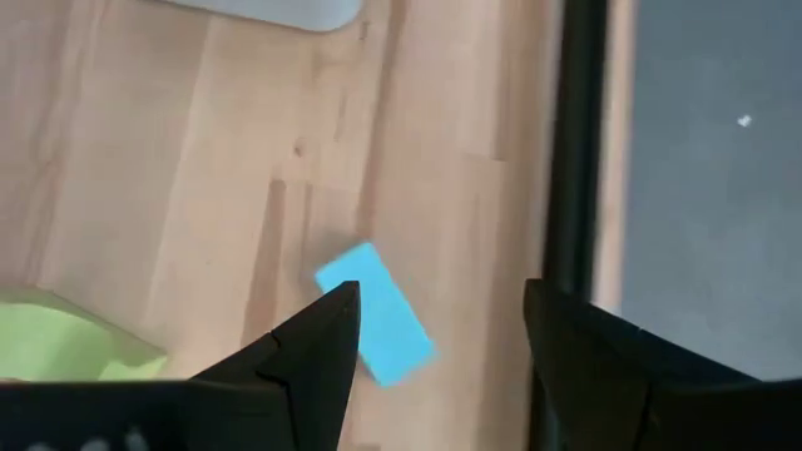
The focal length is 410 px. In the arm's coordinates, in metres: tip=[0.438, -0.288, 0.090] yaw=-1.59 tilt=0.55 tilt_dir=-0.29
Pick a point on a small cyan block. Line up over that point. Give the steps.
Small cyan block: pixel (375, 317)
Spot straight below the gripper: (404, 295)
Error right in the picture ≈ -0.013 m
Error up in the picture ≈ -0.010 m
Picture right, in the arm's axes = (cos(yaw), sin(yaw)) = (cos(-1.59), sin(-1.59)) = (-0.019, -1.000)
Picture up, in the arm's axes = (-sin(yaw), cos(yaw)) = (1.000, -0.019)
Move = error right × picture right + error up × picture up = -0.013 × (-0.019, -1.000) + (-0.010) × (1.000, -0.019) = (-0.010, 0.013) m
Target = tip + move = (0.438, -0.288) + (-0.010, 0.013) = (0.428, -0.275) m
Distance to move = √((-0.010)² + 0.013²) = 0.016 m
Lined up before moving (within 0.02 m)? 0.016 < 0.02, so yes
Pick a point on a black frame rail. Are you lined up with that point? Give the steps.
Black frame rail: pixel (579, 149)
Spot straight below the gripper: (404, 295)
Error right in the picture ≈ 0.092 m
Error up in the picture ≈ 0.075 m
Picture right, in the arm's axes = (cos(yaw), sin(yaw)) = (cos(-1.59), sin(-1.59)) = (-0.019, -1.000)
Picture up, in the arm's axes = (-sin(yaw), cos(yaw)) = (1.000, -0.019)
Move = error right × picture right + error up × picture up = 0.092 × (-0.019, -1.000) + 0.075 × (1.000, -0.019) = (0.073, -0.093) m
Target = tip + move = (0.438, -0.288) + (0.073, -0.093) = (0.511, -0.381) m
Distance to move = √(0.073² + (-0.093)²) = 0.118 m
Lined up (within 0.02 m)? 0.118 ≥ 0.02, so no
